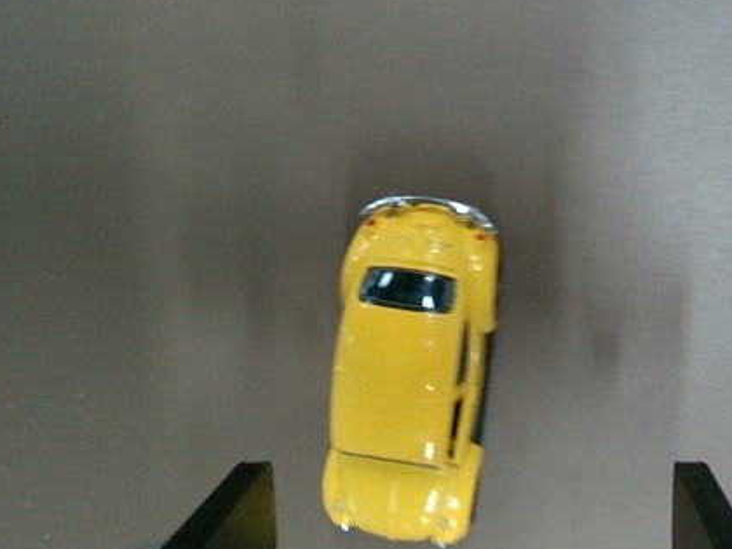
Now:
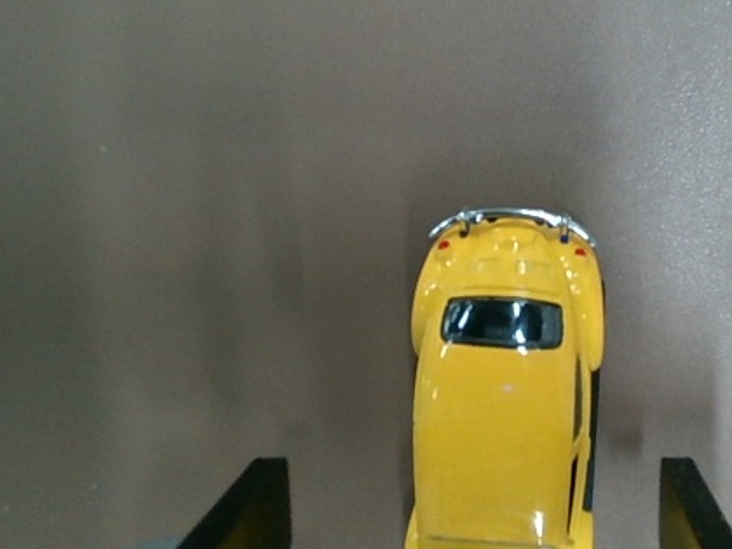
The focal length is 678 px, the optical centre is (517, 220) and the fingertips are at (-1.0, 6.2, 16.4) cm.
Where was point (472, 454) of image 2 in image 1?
[377, 392]
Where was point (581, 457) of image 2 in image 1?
[467, 399]
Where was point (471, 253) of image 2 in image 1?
[393, 231]
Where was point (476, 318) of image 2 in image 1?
[389, 284]
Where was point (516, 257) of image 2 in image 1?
[428, 237]
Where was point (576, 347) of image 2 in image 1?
[466, 315]
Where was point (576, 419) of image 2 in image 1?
[460, 371]
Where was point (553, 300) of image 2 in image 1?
[451, 275]
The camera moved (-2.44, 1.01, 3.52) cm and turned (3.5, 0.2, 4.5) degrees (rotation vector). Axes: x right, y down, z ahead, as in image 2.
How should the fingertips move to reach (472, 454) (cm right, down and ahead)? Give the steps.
Match in image 1: (377, 392)
Lens distortion: small
Without the rotation = (377, 392) rotated by (-3.5, -0.2, -4.5) degrees = (388, 448)
Disparity in x = 388 - 472 = -84 px
Pixels from centre = 388 - 517 = -129 px
Depth = (focal length * move right - pixels from centre * move ahead) / disparity = (678 * (-2.44) - (-129) * 3.52) / (-84) = (-1654.32 - (-454.08)) / (-84) = -1200.24 / (-84) = 14.3 cm
Right of the camera = (x - centre x) * depth / focal length = (472 - 517) * 14.3 / 678 = -0.9 cm
Down from the camera = (y - centre y) * depth / focal length = (454 - 220) * 14.3 / 678 = 4.9 cm
Offset = (right, down, depth) - fingertips = (-0.9, 4.9, 14.3) - (-1.0, 6.2, 16.4) = (0.1, -1.3, -2.1) cm
Between the fingers? maybe
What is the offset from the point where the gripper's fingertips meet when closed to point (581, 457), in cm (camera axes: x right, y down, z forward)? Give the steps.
Match in image 1: (467, 399)
Lens distortion: small
Without the rotation = (467, 399) rotated by (-3.5, -0.2, -4.5) degrees = (480, 448)
Disparity in x = 480 - 581 = -101 px
Pixels from centre = 480 - 517 = -37 px
Depth = (focal length * move right - pixels from centre * move ahead) / disparity = (678 * (-2.44) - (-37) * 3.52) / (-101) = (-1654.32 - (-130.24)) / (-101) = -1524.08 / (-101) = 15.1 cm
Right of the camera = (x - centre x) * depth / focal length = (581 - 517) * 15.1 / 678 = 1.4 cm
Down from the camera = (y - centre y) * depth / focal length = (457 - 220) * 15.1 / 678 = 5.3 cm
Offset = (right, down, depth) - fingertips = (1.4, 5.3, 15.1) - (-1.0, 6.2, 16.4) = (2.4, -0.9, -1.3) cm
Between the fingers? maybe
